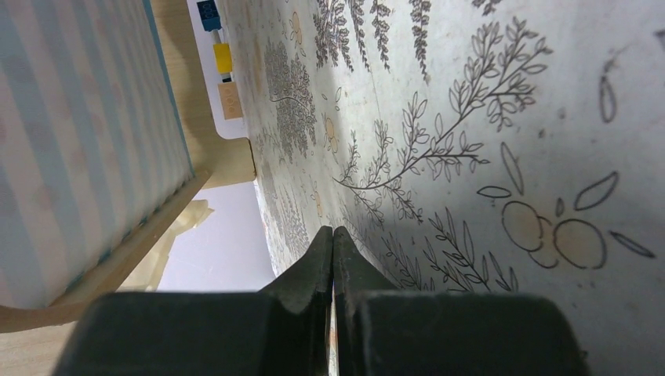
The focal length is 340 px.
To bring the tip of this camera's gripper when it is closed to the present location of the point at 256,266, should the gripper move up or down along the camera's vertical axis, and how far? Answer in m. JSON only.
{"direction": "down", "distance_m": 0.152}

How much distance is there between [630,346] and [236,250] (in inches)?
29.93

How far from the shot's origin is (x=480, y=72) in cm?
6.3

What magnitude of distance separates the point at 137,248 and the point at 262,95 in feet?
0.57

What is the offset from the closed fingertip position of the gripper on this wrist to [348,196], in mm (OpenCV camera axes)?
(6, -16, 1)

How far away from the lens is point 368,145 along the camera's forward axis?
118mm

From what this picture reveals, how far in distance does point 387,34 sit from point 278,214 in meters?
0.33

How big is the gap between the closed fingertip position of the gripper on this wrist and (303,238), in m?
0.14

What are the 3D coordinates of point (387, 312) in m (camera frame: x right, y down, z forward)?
(0.005, 0.011, 0.032)

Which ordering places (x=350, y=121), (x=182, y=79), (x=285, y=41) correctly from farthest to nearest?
1. (x=182, y=79)
2. (x=285, y=41)
3. (x=350, y=121)

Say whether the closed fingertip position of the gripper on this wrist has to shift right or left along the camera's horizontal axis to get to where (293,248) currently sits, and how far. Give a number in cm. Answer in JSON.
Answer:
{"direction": "left", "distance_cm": 4.3}

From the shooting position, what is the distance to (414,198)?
0.313 ft

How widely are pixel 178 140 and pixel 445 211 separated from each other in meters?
0.46

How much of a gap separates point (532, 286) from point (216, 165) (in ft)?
1.69

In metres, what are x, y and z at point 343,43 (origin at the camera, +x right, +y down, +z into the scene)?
(0.003, -0.052, 0.119)

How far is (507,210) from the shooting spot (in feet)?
0.21

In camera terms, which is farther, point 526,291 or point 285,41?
point 285,41

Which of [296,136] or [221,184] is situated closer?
[296,136]

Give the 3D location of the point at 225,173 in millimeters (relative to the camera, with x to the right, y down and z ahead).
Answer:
(-173, -29, 531)

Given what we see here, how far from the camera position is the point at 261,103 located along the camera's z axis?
0.35 metres

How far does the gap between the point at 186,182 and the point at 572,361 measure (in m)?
0.50

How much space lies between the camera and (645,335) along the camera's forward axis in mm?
45

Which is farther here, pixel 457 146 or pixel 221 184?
pixel 221 184

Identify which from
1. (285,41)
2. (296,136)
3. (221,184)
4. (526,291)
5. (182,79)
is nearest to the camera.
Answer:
(526,291)

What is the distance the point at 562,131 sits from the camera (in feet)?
0.16

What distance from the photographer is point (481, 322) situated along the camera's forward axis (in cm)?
3.1

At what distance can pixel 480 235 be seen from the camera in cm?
7.3
